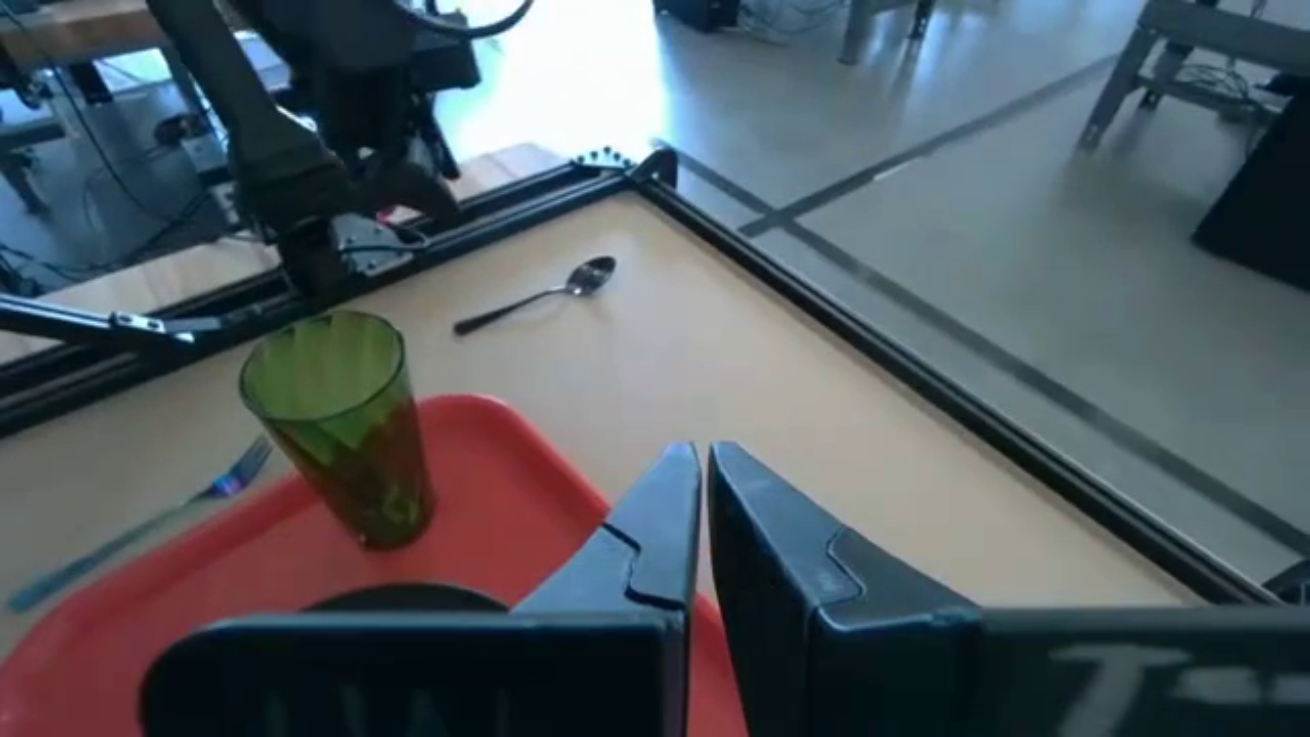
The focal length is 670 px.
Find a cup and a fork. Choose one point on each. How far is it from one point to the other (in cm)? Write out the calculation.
Cup: pixel (324, 377), depth ≈ 44.2 cm
Fork: pixel (230, 484), depth ≈ 53.2 cm
Difference across the image ≈ 14.9 cm
Depth difference = 53.2 − 44.2 = 9.0 cm
Total distance = √(difference across the image² + depth difference²) = √(14.9² + 9.0²) = 17.4 cm
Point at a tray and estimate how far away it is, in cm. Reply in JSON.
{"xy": [271, 555], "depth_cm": 48.7}
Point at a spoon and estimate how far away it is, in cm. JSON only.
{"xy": [588, 277], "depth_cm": 72.9}
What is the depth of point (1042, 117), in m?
3.346
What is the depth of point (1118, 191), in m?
2.852
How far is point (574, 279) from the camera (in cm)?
72.8
